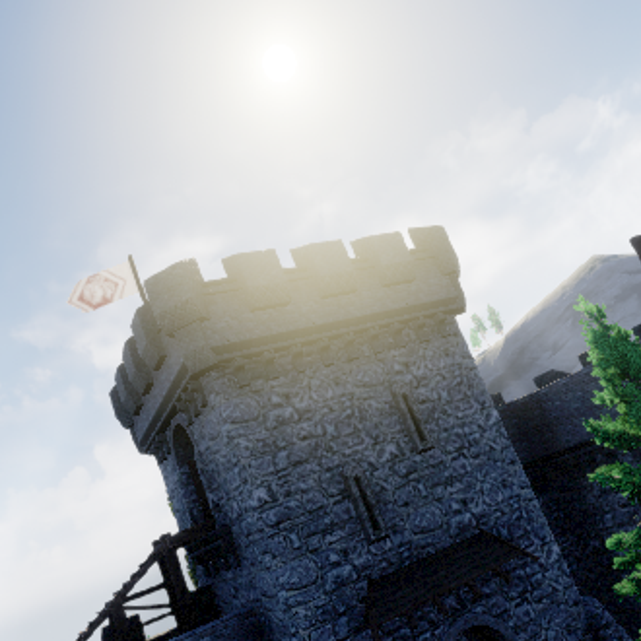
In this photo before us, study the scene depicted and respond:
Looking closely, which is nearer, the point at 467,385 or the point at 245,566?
the point at 245,566

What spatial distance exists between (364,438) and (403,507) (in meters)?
2.47

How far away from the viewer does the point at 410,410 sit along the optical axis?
67.4ft

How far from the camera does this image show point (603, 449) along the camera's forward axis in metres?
23.2

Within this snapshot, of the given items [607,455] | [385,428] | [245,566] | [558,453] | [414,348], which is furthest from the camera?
[558,453]

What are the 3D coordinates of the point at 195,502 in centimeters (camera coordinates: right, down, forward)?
(-473, 694, 2275)

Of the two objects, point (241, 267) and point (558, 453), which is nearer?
point (241, 267)

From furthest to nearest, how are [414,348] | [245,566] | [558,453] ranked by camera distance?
[558,453] > [414,348] > [245,566]

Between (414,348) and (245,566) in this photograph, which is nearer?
(245,566)

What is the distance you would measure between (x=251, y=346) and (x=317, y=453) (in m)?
3.82

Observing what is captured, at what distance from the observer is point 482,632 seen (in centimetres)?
1893

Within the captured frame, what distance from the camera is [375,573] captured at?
57.9 feet

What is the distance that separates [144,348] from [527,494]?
13.9 meters

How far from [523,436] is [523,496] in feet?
15.4

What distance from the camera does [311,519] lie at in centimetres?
1761

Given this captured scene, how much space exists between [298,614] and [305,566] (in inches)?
50.9

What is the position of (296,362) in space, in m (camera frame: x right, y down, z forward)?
(-0.79, 1.43, 19.57)

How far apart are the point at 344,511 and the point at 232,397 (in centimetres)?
480

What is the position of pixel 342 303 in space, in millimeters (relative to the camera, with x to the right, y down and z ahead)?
(721, -421, 20832)

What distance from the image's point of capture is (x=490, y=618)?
60.2 feet

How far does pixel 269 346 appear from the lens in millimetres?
19067

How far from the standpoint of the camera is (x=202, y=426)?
19.7 m

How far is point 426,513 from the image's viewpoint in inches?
755
